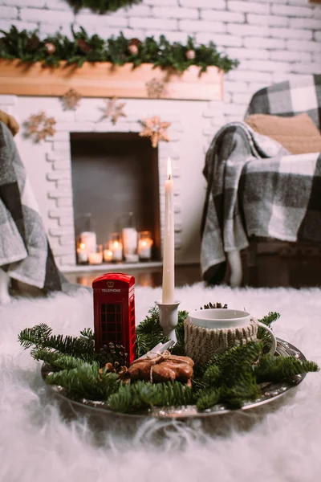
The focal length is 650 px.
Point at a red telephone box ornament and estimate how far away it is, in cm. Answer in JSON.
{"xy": [115, 312], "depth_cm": 96.1}
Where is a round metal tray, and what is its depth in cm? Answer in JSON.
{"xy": [188, 410], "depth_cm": 80.6}
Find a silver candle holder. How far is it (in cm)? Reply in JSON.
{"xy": [168, 318], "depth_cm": 97.8}
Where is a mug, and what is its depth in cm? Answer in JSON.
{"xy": [220, 332], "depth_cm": 90.9}
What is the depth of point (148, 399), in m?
0.804
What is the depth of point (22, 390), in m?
0.981
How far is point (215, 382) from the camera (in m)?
0.858
